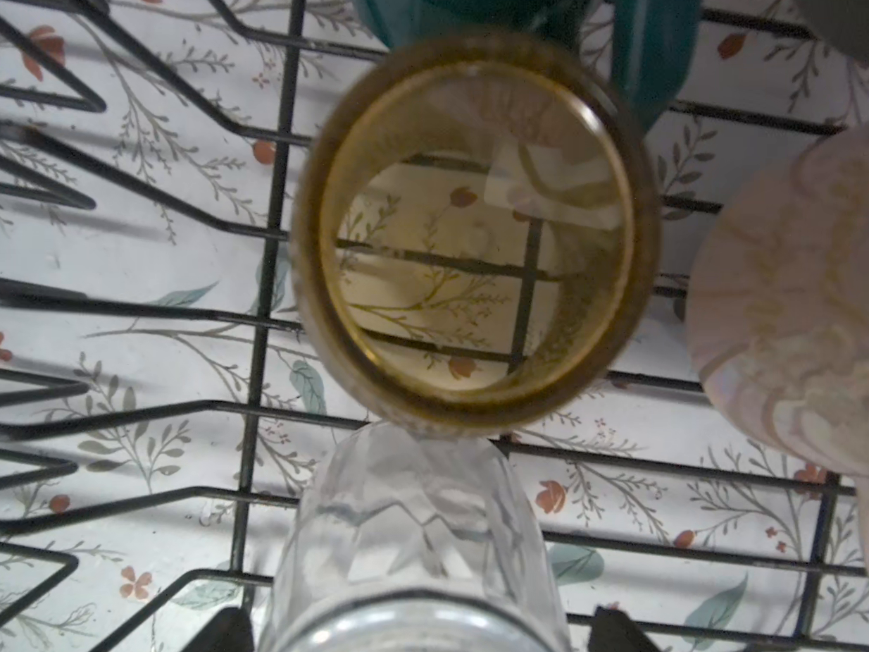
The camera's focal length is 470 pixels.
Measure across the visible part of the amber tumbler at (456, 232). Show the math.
Actual size ≈ 5.1 cm
Edges: (291, 232), (660, 232)
Size in pixels = 660 − 291 = 369 px
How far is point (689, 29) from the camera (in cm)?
7.8
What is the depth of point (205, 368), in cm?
17.0
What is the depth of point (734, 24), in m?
0.162
